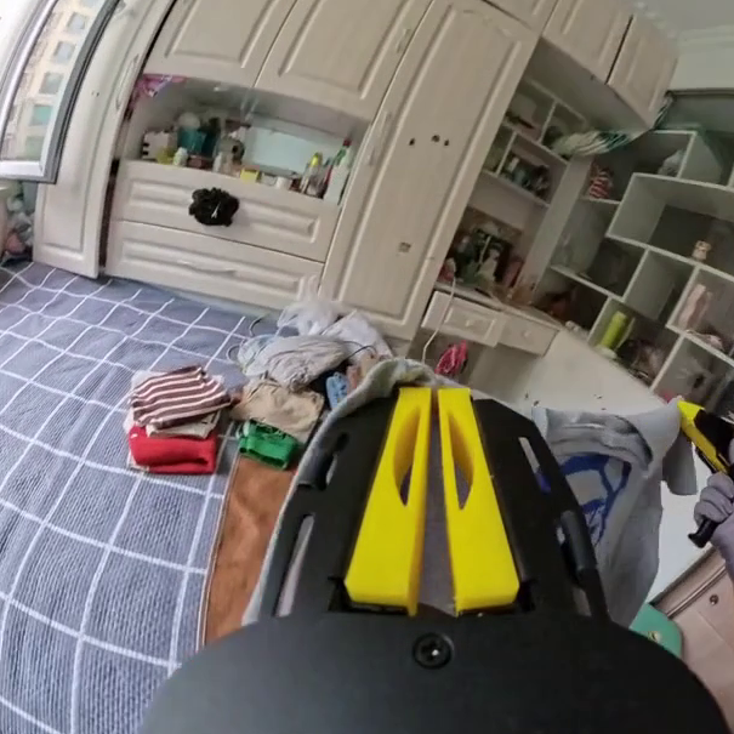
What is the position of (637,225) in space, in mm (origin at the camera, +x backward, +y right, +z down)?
(-2125, 2193, -1257)

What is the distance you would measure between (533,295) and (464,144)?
1.638m

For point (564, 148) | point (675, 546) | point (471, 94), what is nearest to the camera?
point (675, 546)

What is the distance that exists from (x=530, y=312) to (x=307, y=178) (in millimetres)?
1939

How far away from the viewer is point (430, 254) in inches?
83.01

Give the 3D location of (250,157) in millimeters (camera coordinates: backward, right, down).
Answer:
(-2198, -903, -1504)

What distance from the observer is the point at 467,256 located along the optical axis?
2.806 meters

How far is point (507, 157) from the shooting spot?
8.030ft

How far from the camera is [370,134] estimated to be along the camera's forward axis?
1.733 m

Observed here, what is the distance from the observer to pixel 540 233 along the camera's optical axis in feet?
8.914

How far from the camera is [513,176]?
8.296 feet

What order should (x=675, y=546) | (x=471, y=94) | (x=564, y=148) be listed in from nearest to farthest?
1. (x=675, y=546)
2. (x=471, y=94)
3. (x=564, y=148)

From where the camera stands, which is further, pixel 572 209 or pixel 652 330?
pixel 572 209

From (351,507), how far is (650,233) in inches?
132.41

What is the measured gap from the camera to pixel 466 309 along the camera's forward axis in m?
2.242

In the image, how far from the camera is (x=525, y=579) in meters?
0.056

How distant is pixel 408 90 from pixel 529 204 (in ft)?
5.540

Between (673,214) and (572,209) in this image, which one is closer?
(673,214)

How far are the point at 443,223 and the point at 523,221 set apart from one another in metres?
1.355

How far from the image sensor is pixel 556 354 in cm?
252.6

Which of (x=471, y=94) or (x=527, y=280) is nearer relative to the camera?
(x=471, y=94)

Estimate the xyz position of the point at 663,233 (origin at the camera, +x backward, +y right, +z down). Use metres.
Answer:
(-1.987, 2.362, -1.173)

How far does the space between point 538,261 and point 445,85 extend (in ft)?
5.942
